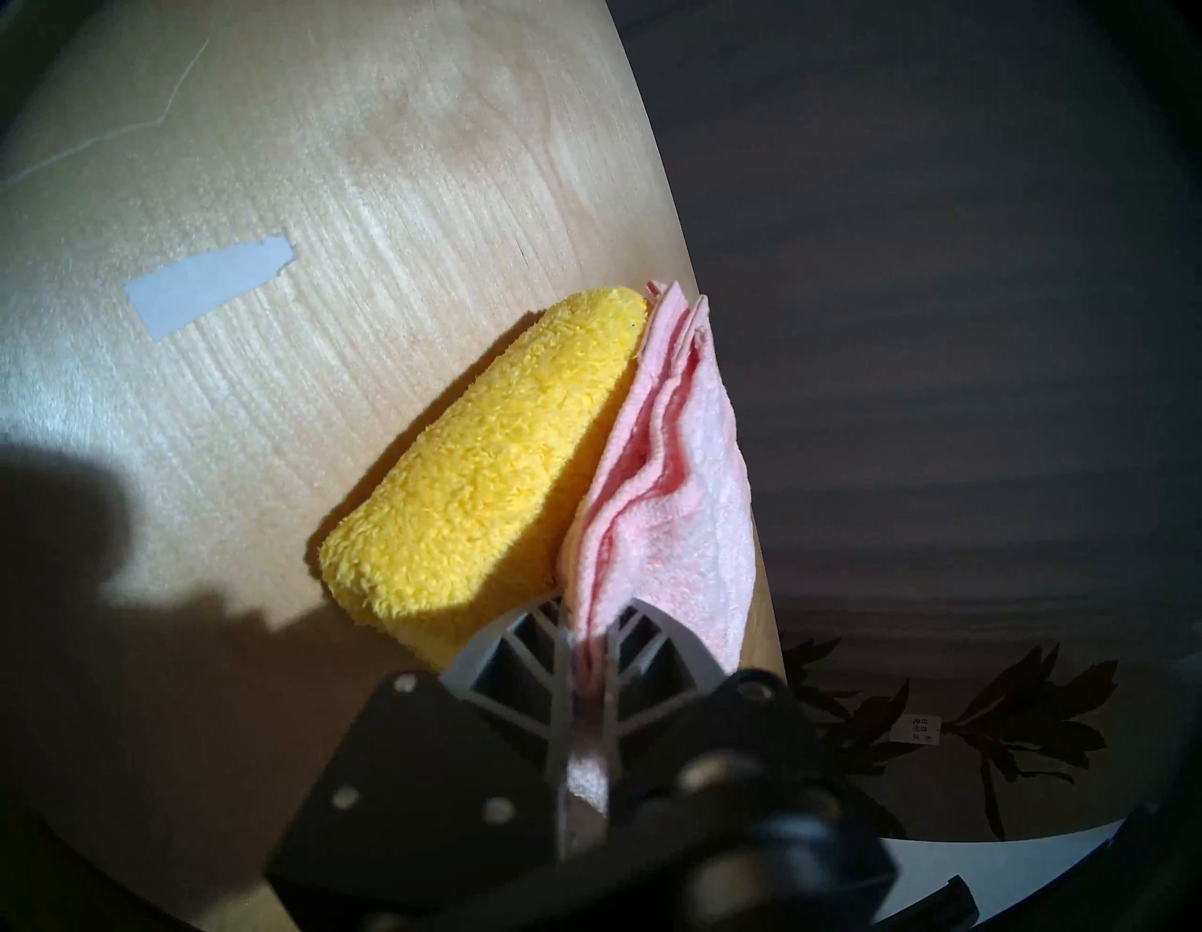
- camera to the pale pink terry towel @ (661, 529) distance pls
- 133 millimeters
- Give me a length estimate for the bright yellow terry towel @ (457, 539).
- 118 millimeters
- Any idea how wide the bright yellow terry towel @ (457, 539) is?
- 50 millimeters
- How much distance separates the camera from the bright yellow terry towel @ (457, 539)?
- 113 millimeters
